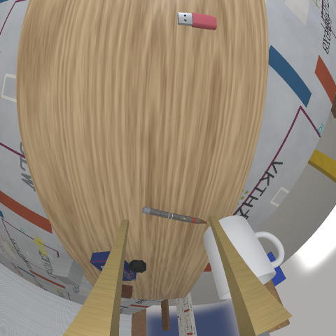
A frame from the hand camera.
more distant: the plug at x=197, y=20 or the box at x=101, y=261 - the box
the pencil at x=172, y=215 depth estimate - 17 centimetres
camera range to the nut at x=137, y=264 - 21 centimetres
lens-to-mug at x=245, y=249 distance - 14 centimetres
